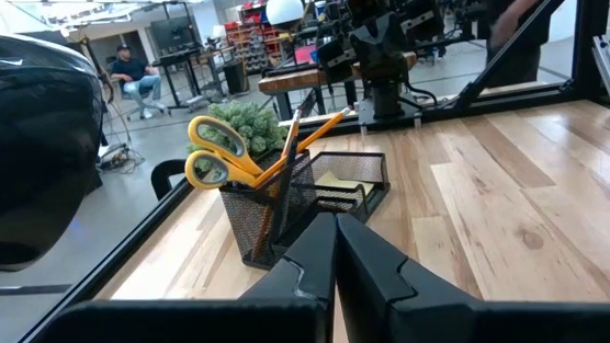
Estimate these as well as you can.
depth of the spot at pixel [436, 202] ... 43.8 cm
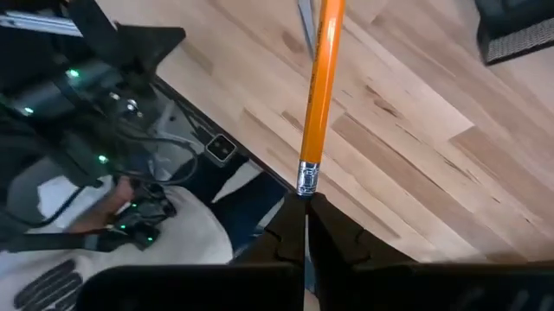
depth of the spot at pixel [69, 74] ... 29.3 cm
